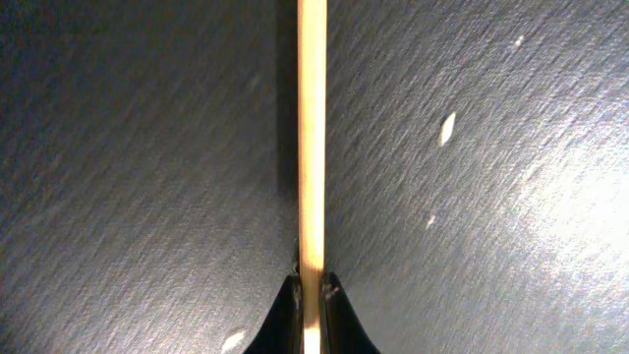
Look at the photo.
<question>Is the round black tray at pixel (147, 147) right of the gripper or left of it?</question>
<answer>Left</answer>
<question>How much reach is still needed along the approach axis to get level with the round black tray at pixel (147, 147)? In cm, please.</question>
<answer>1.1 centimeters</answer>
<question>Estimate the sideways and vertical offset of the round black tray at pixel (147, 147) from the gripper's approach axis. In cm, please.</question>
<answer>Left 4.5 centimeters, up 4.1 centimeters</answer>
